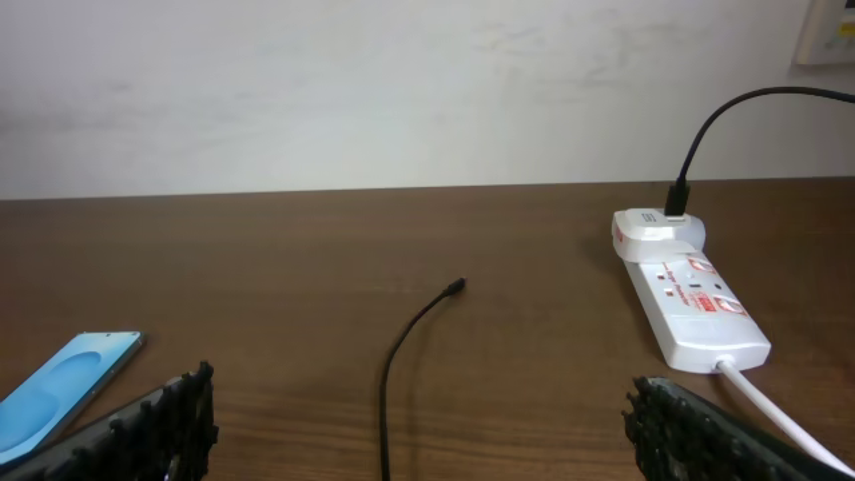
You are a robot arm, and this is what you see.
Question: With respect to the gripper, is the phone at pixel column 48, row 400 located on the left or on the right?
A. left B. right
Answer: A

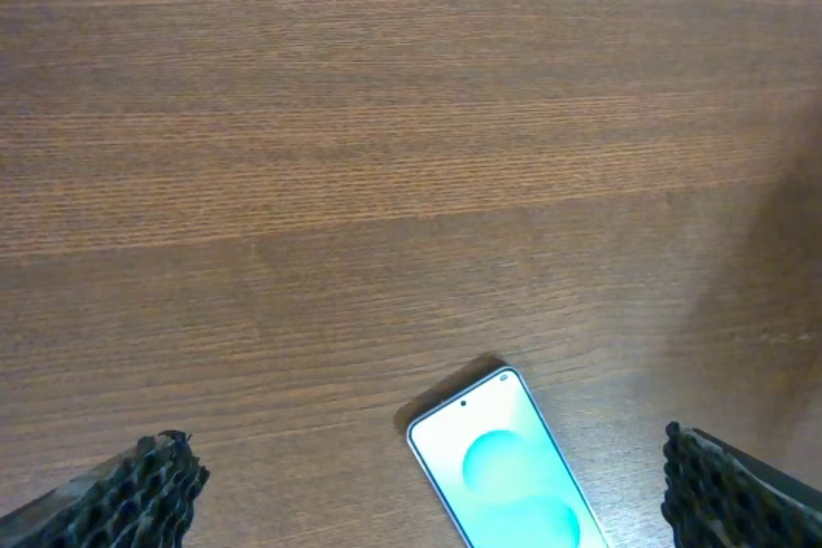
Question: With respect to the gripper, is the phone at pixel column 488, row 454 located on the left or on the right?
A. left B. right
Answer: B

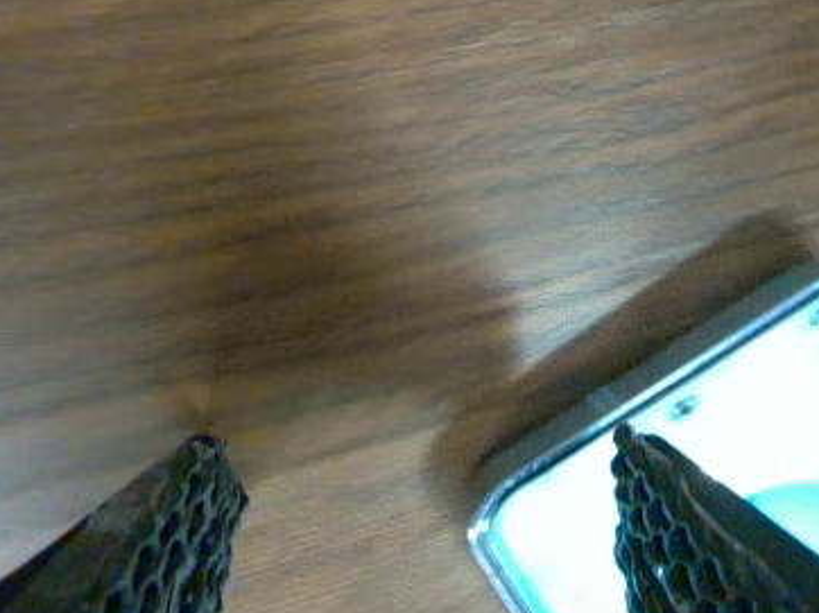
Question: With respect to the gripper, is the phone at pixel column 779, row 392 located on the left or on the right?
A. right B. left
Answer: A

